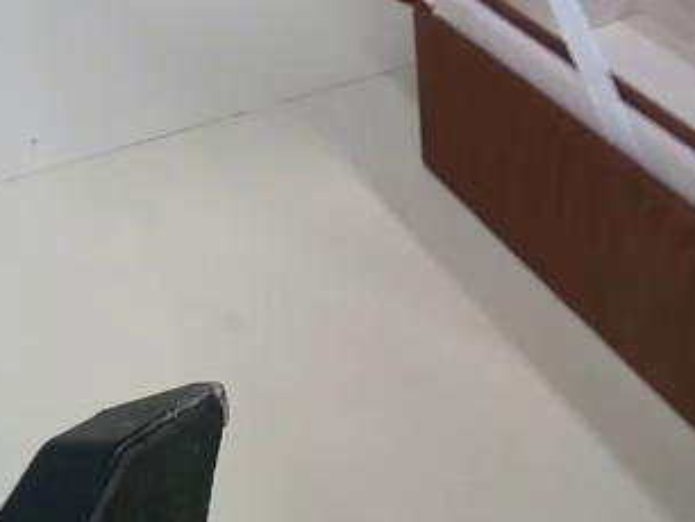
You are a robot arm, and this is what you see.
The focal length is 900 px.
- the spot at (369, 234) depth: 25 cm
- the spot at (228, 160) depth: 28 cm
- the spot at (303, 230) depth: 25 cm
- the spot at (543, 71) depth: 20 cm
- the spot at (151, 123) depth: 30 cm
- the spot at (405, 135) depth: 28 cm
